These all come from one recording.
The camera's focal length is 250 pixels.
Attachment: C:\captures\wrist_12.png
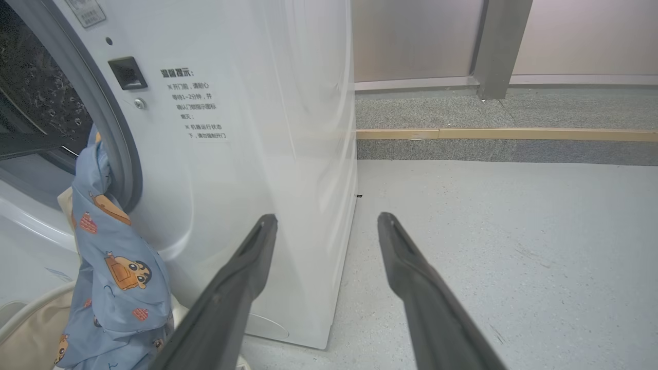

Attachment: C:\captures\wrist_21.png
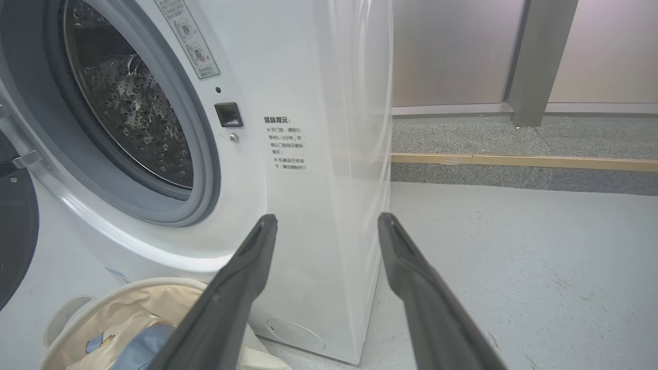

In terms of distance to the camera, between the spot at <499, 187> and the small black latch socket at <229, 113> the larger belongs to the spot at <499, 187>.
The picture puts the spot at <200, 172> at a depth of 0.294 m.
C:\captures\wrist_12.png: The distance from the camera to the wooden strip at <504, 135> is 0.781 m.
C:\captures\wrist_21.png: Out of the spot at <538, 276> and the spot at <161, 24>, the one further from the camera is the spot at <538, 276>.
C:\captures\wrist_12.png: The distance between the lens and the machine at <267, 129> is 0.189 m.
